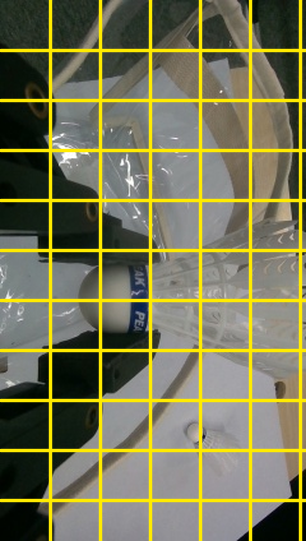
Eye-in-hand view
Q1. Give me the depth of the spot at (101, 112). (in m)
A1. 0.245

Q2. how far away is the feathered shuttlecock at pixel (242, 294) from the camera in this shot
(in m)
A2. 0.088

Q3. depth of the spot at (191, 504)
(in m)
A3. 0.470

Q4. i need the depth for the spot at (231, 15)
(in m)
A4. 0.167

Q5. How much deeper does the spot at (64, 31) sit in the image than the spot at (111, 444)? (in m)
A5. 0.557

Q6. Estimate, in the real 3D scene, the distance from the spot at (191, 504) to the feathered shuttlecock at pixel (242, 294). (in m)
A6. 0.549

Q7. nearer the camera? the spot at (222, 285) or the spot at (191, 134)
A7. spot at (222, 285)

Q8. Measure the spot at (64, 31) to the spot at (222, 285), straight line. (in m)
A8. 1.231

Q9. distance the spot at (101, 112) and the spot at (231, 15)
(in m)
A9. 0.123

